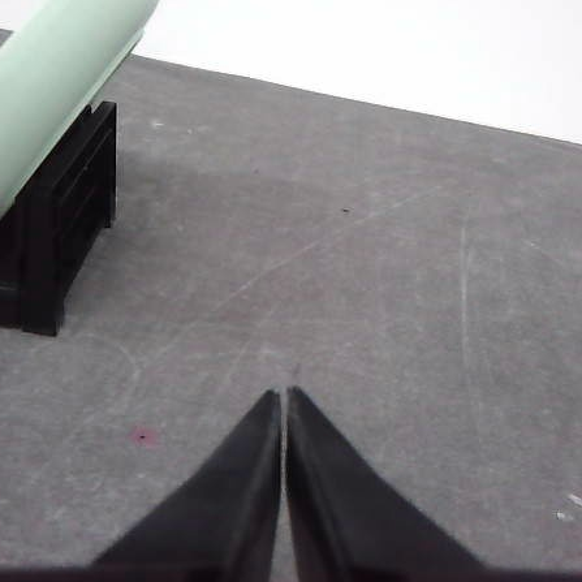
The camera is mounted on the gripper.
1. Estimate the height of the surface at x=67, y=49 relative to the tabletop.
It's 5.6 in up.
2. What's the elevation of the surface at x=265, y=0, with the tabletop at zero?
Its height is 3.4 in.
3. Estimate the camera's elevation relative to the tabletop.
It's 8.1 in up.
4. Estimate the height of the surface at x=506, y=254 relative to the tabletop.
It's 0.0 in up.
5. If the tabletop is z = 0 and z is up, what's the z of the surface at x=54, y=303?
Its height is 0.7 in.
